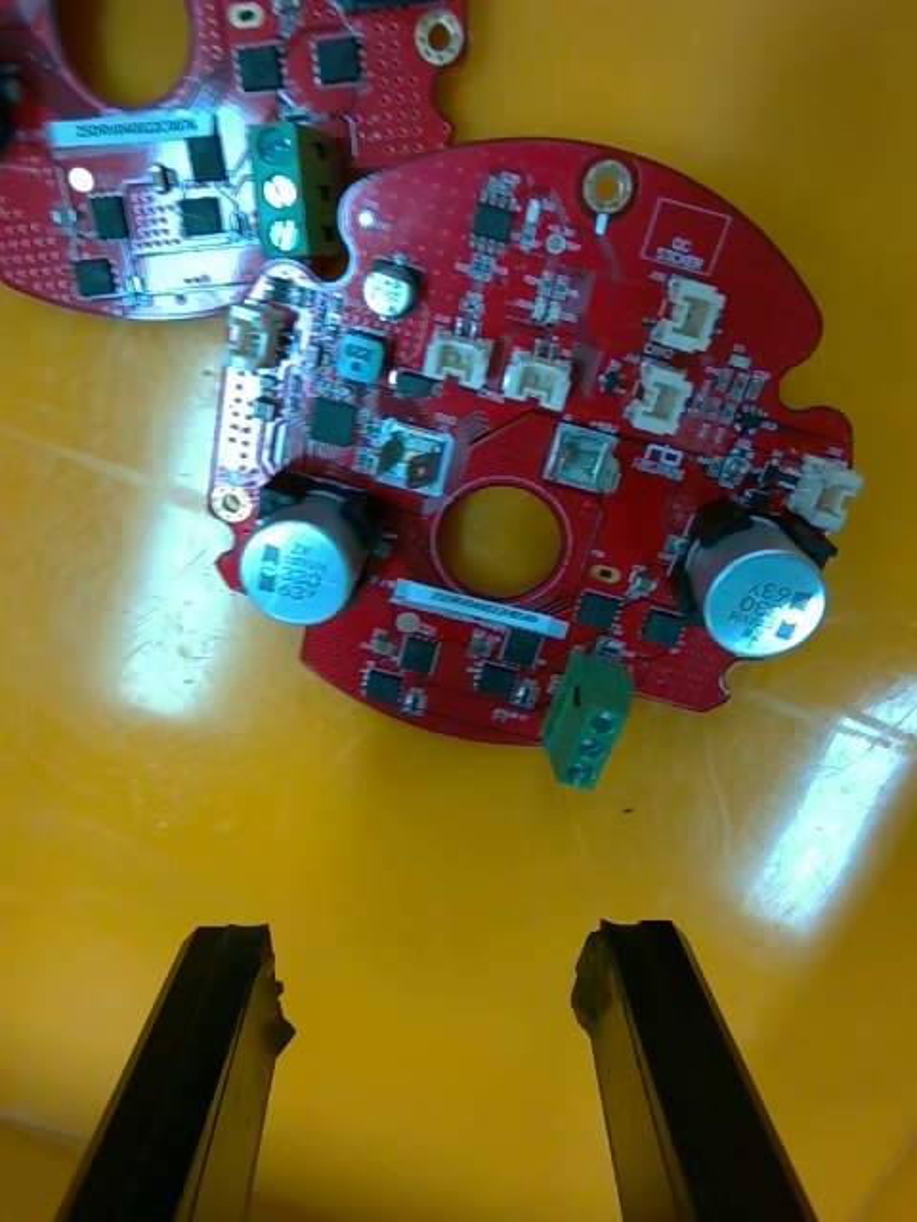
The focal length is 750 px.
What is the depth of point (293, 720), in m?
0.134
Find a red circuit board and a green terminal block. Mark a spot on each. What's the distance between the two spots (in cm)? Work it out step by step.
Red circuit board: pixel (46, 197), depth: about 10.8 cm
Green terminal block: pixel (591, 707), depth: about 11.2 cm
Difference in the image plane: about 10.9 cm
Depth difference = 11.2 - 10.8 = 0.4 cm
Straight-line distance = sqrt(difference in the image plane^2 + depth difference^2) = sqrt(10.9^2 + 0.4^2) = 10.9 cm
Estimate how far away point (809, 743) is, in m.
0.129
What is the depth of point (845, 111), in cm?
10.2
